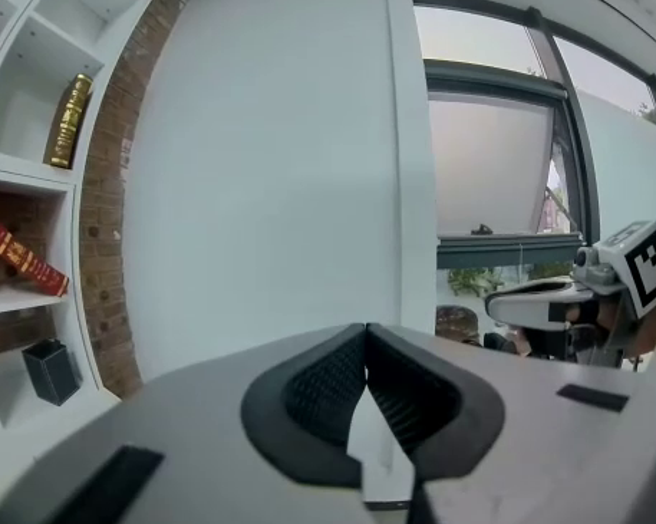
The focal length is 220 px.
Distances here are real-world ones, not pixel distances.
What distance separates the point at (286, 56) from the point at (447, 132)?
Approx. 0.755 meters.

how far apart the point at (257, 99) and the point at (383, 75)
Approx. 0.395 meters.

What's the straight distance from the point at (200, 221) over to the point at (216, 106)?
Approx. 0.384 meters.

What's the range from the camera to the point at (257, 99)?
Approx. 0.547 meters.

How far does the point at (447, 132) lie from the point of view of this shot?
Approx. 0.782 meters.

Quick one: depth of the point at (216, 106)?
Approx. 0.577 meters.

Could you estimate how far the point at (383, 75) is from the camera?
Approx. 0.467 meters.

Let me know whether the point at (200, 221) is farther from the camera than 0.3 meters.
Yes.

